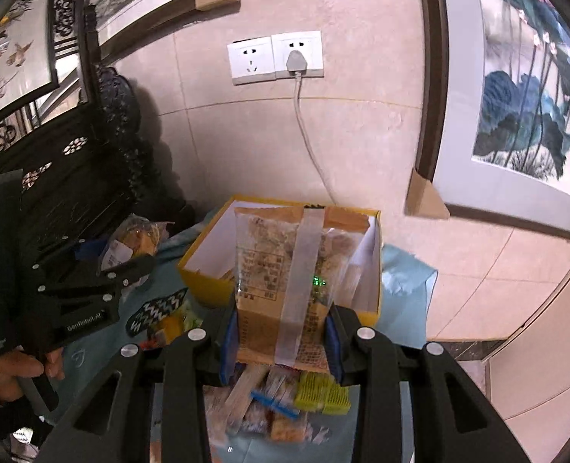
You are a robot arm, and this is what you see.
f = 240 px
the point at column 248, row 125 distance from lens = 42.6 cm.
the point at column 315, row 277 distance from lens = 9.4 cm.
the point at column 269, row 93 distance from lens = 37.2 cm.
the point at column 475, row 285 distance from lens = 51.2 cm.
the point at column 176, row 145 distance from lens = 50.3 cm.
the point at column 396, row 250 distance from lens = 47.6 cm.
